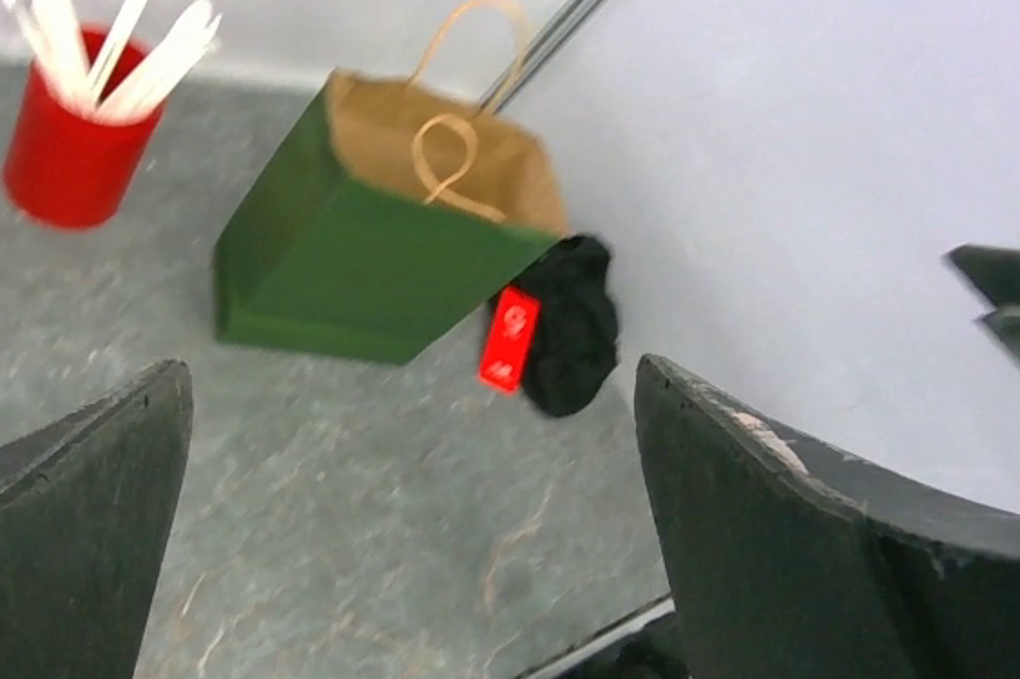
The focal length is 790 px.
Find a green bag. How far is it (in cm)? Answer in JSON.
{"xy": [366, 247], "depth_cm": 63.5}
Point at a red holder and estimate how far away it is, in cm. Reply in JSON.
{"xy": [73, 156], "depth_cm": 63.7}
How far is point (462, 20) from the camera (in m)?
1.036
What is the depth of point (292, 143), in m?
0.642
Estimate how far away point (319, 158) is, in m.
0.601
